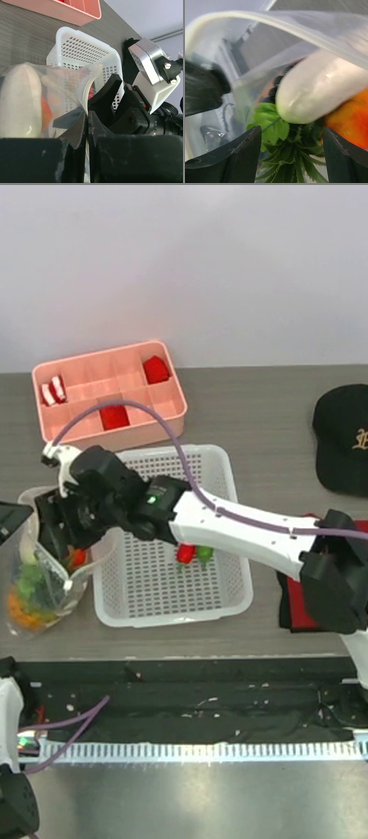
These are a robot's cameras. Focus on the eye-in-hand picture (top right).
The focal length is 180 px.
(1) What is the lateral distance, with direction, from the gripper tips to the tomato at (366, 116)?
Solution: Looks like 71 mm to the right.
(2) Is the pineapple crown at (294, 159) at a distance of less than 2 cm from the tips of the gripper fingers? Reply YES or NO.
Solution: NO
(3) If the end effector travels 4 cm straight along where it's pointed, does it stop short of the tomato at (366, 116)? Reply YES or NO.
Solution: NO
